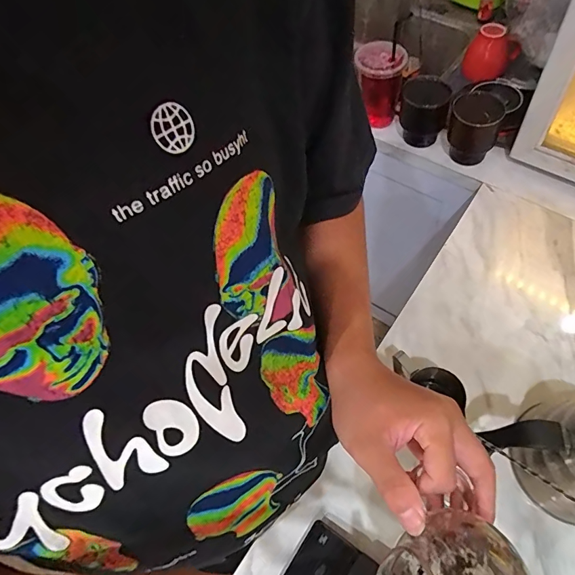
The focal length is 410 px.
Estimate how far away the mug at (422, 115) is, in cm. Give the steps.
Edges: (422, 74), (422, 148)
Real span ≈ 12.9 cm
Apparent span = 148 - 74 = 74 px
Depth = focal length * real span / apparent span = 410 * 12.9 / 74 = 71.5 cm
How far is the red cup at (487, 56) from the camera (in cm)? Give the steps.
Edges: (506, 26), (469, 82)
Real span ≈ 12.9 cm
Apparent span = sqrt((506 - 469)^2 + (82 - 26)^2) = 67 px
Depth = focal length * real span / apparent span = 410 * 12.9 / 67 = 78.9 cm
